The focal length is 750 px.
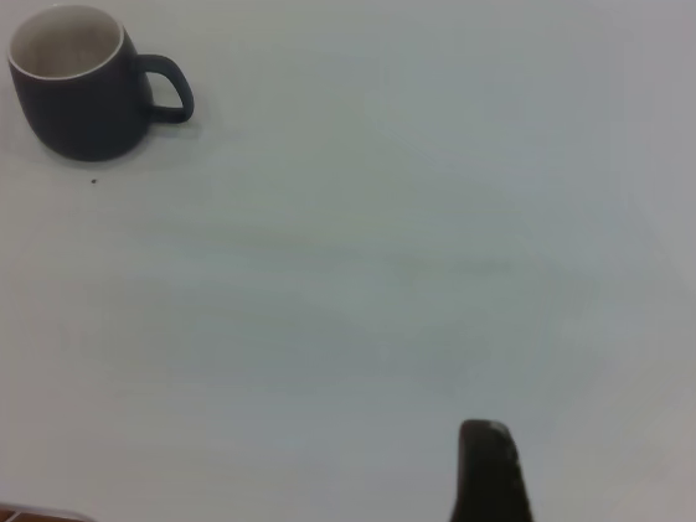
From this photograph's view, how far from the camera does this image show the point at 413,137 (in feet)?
1.990

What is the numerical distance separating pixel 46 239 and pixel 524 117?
38.1cm

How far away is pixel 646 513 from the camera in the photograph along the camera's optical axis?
0.452 metres

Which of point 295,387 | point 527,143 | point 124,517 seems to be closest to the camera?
point 124,517

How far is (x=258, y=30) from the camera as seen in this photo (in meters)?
0.669

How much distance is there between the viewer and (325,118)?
616mm

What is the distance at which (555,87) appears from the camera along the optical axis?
63.5cm

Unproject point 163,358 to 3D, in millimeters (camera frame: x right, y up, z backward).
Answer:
(-123, -65, -504)

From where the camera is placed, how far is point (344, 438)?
18.71 inches

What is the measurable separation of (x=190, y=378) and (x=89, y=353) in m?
0.070

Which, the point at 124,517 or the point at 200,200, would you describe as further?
the point at 200,200

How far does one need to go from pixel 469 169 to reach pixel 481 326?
0.138 meters

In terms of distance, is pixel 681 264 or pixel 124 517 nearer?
pixel 124 517

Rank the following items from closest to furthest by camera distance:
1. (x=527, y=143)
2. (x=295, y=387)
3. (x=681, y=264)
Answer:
1. (x=295, y=387)
2. (x=681, y=264)
3. (x=527, y=143)

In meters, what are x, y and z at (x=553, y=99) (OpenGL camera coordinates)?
(0.171, 0.134, -0.628)

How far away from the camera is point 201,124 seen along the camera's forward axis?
2.005ft

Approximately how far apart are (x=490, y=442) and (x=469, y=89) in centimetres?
55.0

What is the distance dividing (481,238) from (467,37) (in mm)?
211

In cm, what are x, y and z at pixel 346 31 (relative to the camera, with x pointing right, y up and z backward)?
(-0.1, 20.2, -66.9)

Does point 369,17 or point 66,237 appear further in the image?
point 369,17

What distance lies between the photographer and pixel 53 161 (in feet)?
1.936

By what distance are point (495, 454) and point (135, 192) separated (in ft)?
1.655

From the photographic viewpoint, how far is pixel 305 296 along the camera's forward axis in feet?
1.734
